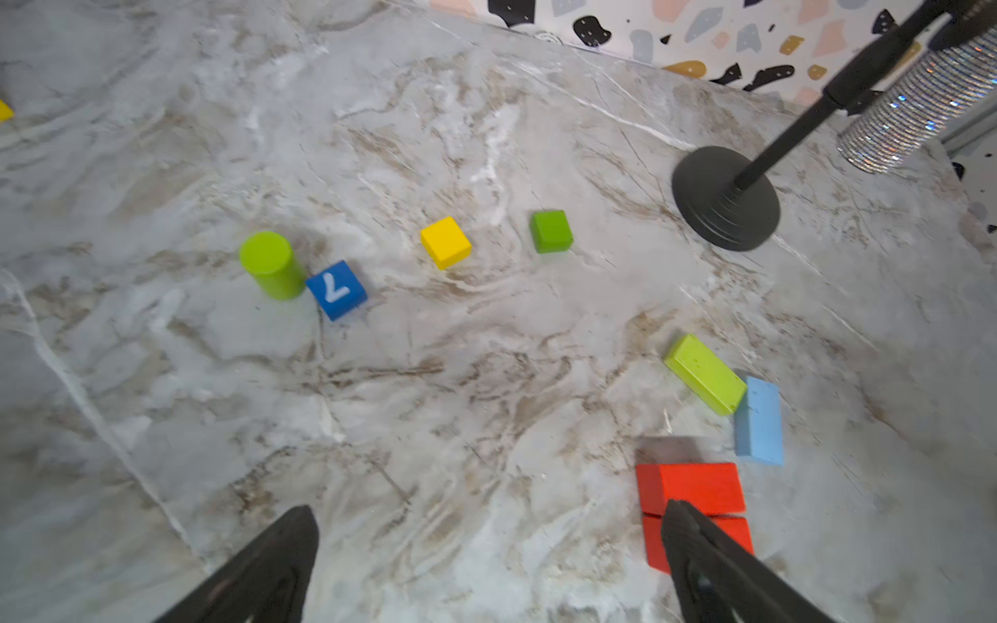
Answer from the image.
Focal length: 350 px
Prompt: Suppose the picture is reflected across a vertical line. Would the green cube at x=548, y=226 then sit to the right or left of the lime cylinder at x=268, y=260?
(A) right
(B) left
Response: B

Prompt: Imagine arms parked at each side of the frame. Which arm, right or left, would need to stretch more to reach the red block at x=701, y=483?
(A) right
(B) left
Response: B

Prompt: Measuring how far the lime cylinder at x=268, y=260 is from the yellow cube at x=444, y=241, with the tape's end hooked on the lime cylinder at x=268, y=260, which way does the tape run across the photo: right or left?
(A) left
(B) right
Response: B

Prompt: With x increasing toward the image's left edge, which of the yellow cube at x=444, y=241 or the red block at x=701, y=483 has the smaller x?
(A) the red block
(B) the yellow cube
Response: A

